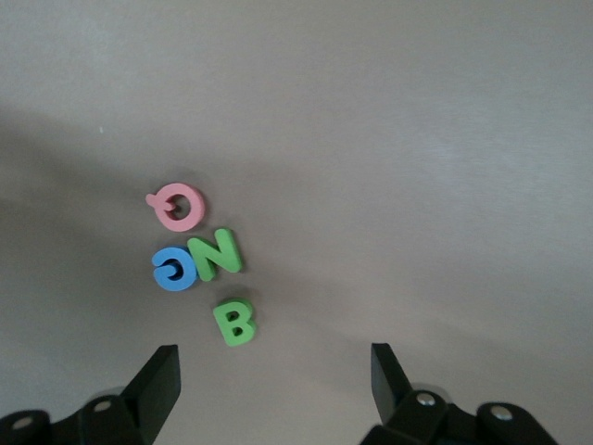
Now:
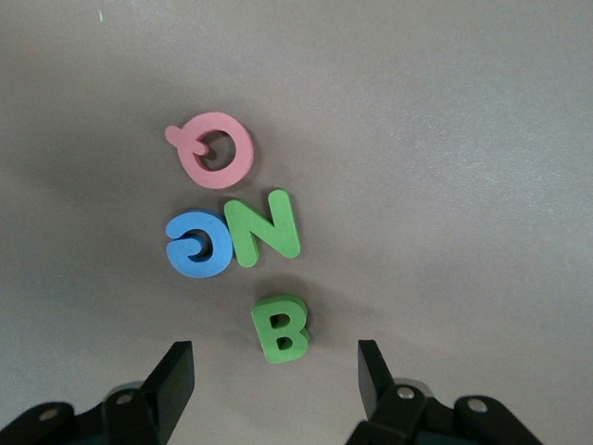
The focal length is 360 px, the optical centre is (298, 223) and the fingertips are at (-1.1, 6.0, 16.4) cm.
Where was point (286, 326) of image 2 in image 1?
[237, 319]
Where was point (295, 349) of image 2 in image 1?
[245, 335]
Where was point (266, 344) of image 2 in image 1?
[225, 333]
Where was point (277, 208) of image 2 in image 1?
[222, 240]
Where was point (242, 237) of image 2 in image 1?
[201, 262]
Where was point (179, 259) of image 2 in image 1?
[162, 279]
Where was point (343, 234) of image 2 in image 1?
[270, 253]
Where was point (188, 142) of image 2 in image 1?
[160, 203]
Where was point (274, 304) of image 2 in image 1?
[228, 305]
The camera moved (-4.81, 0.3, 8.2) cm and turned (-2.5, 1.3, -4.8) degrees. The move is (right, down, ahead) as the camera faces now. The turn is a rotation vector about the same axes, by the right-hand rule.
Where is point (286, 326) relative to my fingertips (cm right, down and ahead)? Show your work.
In image 1: (237, 319)
Lens distortion: small
With the camera's turn undone = (237, 319) rotated by (2.5, -1.3, 4.8) degrees = (222, 297)
Disparity in x = 222 - 286 = -64 px
Pixels from centre = 222 - 298 = -76 px
Depth = (focal length * move right - pixels from centre * move ahead) / disparity = (360 * (-4.81) - (-76) * 8.2) / (-64) = (-1731.6 - (-623.2)) / (-64) = -1108.4 / (-64) = 17.3 cm
Right of the camera = (x - centre x) * depth / focal length = (286 - 298) * 17.3 / 360 = -0.6 cm
Down from the camera = (y - centre y) * depth / focal length = (326 - 223) * 17.3 / 360 = 4.9 cm
Offset = (right, down, depth) - fingertips = (-0.6, 4.9, 17.3) - (-1.1, 6.0, 16.4) = (0.5, -1.1, 0.9) cm
Would the fingertips close on that exact spot? maybe
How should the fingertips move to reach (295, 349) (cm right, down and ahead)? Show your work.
In image 1: (245, 335)
Lens distortion: small
With the camera's turn undone = (245, 335) rotated by (2.5, -1.3, 4.8) degrees = (229, 313)
Disparity in x = 229 - 295 = -66 px
Pixels from centre = 229 - 298 = -69 px
Depth = (focal length * move right - pixels from centre * move ahead) / disparity = (360 * (-4.81) - (-69) * 8.2) / (-66) = (-1731.6 - (-565.8)) / (-66) = -1165.8 / (-66) = 17.7 cm
Right of the camera = (x - centre x) * depth / focal length = (295 - 298) * 17.7 / 360 = -0.1 cm
Down from the camera = (y - centre y) * depth / focal length = (349 - 223) * 17.7 / 360 = 6.2 cm
Offset = (right, down, depth) - fingertips = (-0.1, 6.2, 17.7) - (-1.1, 6.0, 16.4) = (1.0, 0.2, 1.3) cm
Would the fingertips close on that exact spot? maybe
